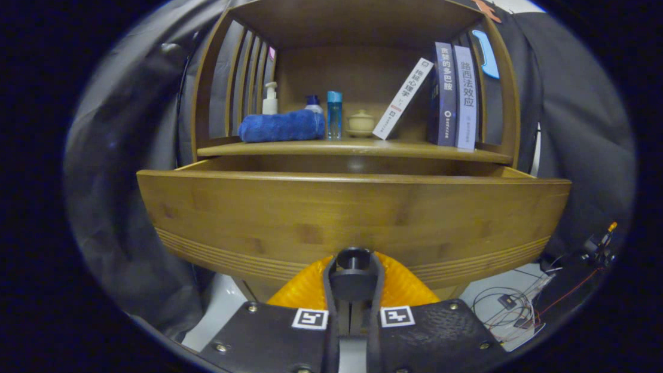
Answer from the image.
- z offset pixel x=448, y=144 from pixel x=275, y=248: 15.7cm
- depth at pixel x=416, y=81: 33.5cm
- depth of pixel x=308, y=196: 14.7cm
- less depth (pixel x=244, y=145 vs pixel x=410, y=67): Pixel x=244, y=145
- pixel x=331, y=52 distance from lens: 48.1cm
- straight-line distance pixel x=416, y=81 to pixel x=448, y=144: 17.5cm
